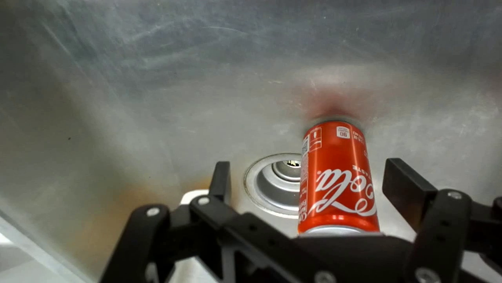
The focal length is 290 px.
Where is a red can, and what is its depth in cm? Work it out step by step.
Position in the image: (339, 177)
Edge pixels: (300, 177), (371, 175)
Size in the image = sqrt((371 - 300)**2 + (177 - 175)**2) = 71 px
Actual size ~ 5.4 cm
Depth = focal length * actual size / size in the image = 290 * 5.4 / 71 = 22.1 cm
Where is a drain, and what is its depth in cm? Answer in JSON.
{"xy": [271, 197], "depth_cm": 37.0}
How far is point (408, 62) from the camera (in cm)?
20.9
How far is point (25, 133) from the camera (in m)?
0.197
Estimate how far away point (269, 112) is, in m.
0.258
